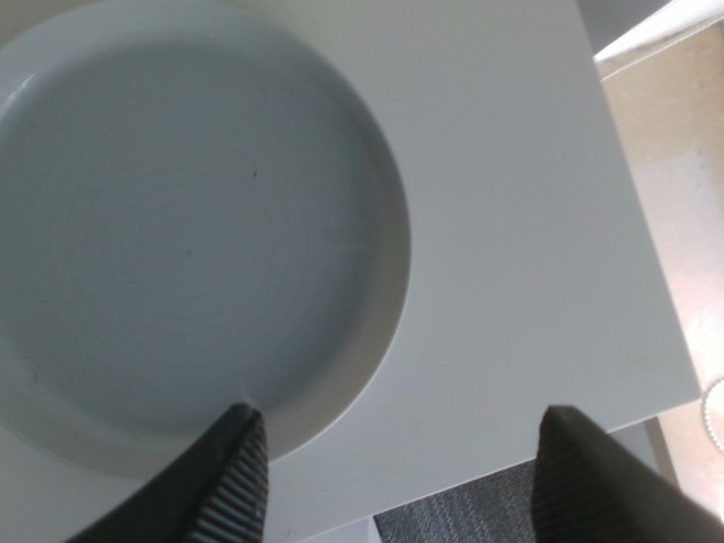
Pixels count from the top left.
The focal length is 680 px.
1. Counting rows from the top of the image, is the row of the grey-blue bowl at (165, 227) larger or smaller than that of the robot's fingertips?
The row number is smaller for the grey-blue bowl at (165, 227).
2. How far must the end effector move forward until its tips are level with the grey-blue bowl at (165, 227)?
Something like 0.163 meters.
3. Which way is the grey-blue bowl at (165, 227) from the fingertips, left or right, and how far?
Close to 0.089 meters to the left.
